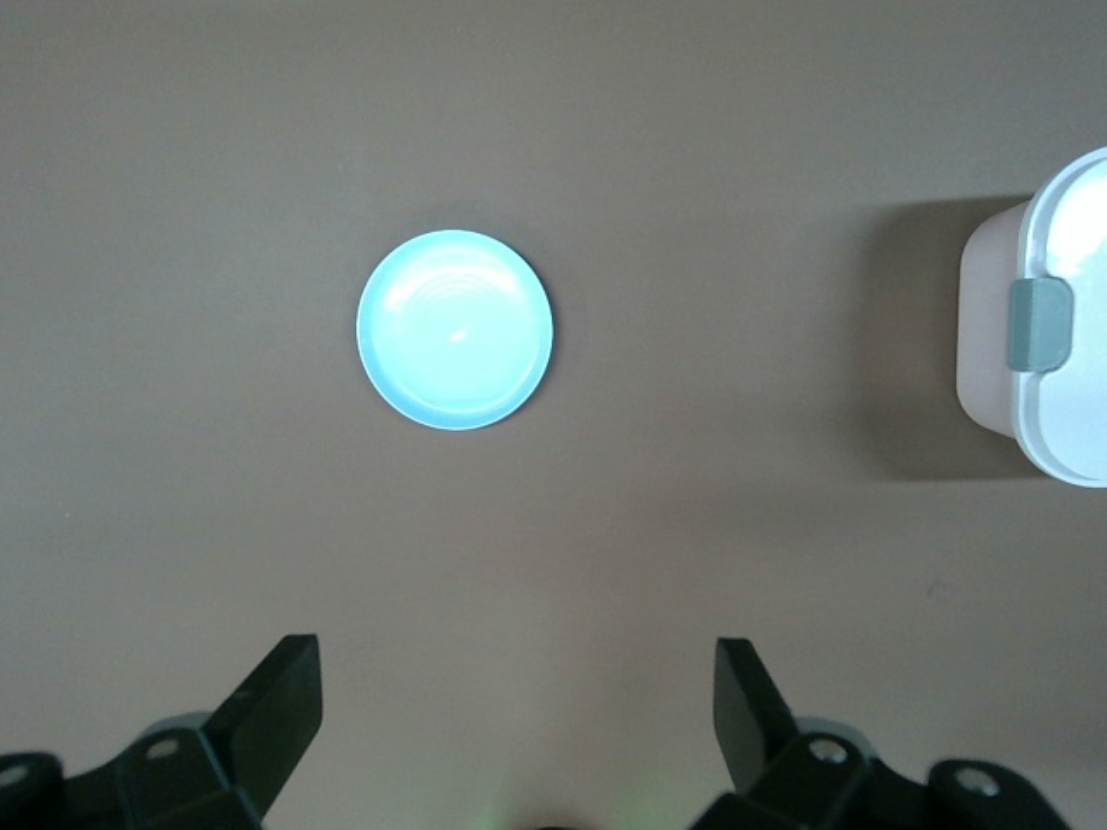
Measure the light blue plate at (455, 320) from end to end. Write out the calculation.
Real size ≈ 18.6 cm
Opposite edges: (454, 230), (454, 429)
Apparent size = 429 - 230 = 199 px
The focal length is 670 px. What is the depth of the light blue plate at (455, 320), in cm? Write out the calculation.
Distance = focal length * real size / apparent size = 670 * 18.6 / 199 = 62.6 cm
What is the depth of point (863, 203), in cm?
60.3
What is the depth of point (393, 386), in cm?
64.5
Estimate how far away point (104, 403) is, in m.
0.675
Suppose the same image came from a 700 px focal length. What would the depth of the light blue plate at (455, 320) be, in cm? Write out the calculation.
Distance = focal length * real size / apparent size = 700 * 18.6 / 199 = 65.4 cm
